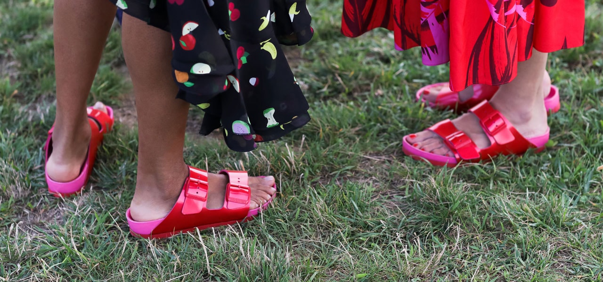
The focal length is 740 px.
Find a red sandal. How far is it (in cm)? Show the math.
Position in the image: (198, 208)
Opposite edges: (130, 230), (275, 184)
Size in the image = √((275 − 130)² + (230 − 184)²) = 152 px
Actual size ≈ 25.0 cm
Distance from the camera = focal length × actual size / size in the image = 740 × 25.0 / 152 = 121.7 cm
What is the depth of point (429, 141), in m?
1.41
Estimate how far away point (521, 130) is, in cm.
138.9
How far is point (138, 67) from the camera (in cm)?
105.0
